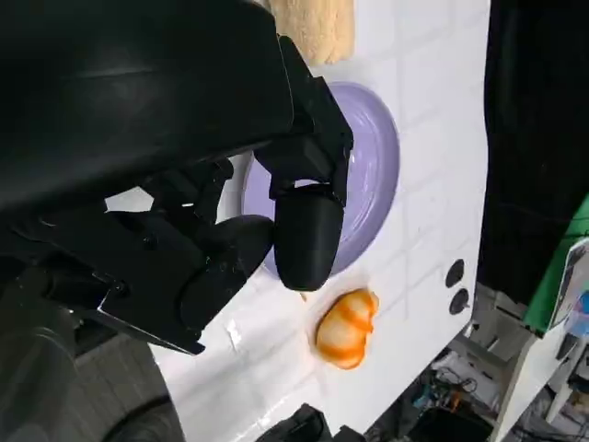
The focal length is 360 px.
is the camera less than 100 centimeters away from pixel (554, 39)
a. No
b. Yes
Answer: b
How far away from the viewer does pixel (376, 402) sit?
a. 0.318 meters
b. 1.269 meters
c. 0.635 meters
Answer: c
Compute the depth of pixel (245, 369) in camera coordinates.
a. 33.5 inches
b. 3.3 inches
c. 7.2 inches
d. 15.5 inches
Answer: d
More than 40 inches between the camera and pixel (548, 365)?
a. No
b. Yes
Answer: b
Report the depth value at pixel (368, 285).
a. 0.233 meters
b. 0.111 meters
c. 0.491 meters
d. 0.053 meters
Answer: c
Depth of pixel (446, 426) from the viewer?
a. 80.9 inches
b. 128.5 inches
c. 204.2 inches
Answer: a
